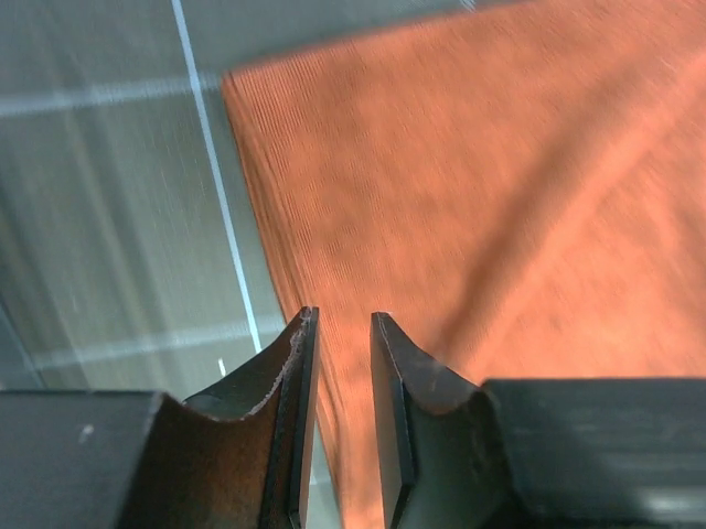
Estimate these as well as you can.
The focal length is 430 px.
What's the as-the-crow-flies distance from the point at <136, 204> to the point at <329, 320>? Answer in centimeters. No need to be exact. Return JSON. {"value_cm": 10}
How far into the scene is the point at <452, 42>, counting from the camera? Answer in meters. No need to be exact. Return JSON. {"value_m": 0.16}
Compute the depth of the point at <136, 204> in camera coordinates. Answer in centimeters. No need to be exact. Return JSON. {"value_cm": 18}
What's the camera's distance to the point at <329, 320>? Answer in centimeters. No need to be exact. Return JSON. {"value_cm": 21}
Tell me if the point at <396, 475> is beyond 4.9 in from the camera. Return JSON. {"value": false}
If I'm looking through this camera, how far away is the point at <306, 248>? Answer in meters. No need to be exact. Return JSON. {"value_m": 0.19}
